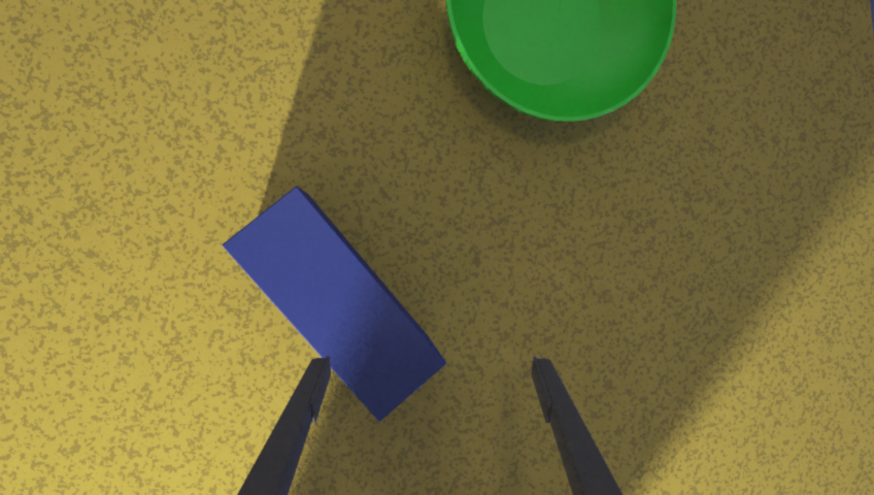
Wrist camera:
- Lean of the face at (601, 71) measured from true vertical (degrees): 52
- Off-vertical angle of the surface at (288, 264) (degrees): 90
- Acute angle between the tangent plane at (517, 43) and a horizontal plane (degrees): 0
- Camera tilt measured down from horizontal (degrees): 80
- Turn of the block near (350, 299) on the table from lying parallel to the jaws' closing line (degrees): 50
